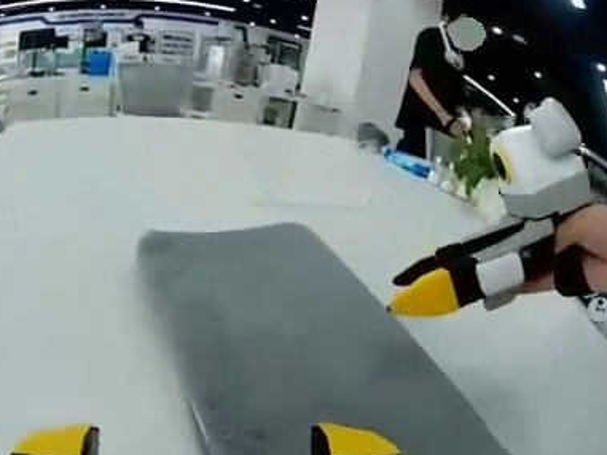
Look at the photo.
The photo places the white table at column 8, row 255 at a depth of 8 inches.
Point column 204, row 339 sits 8 inches from the camera.
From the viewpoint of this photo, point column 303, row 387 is 8 inches away.
